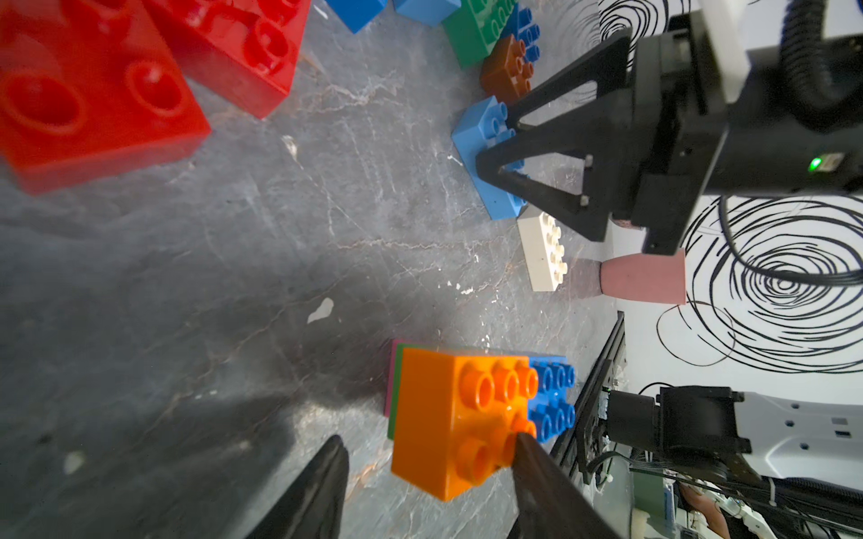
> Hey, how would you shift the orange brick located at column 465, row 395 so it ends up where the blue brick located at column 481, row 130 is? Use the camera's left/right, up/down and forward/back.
0.8 inches to the right, 4.1 inches up, 3.5 inches forward
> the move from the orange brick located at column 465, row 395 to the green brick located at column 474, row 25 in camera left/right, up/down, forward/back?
0.7 inches to the right, 6.3 inches up, 3.6 inches forward
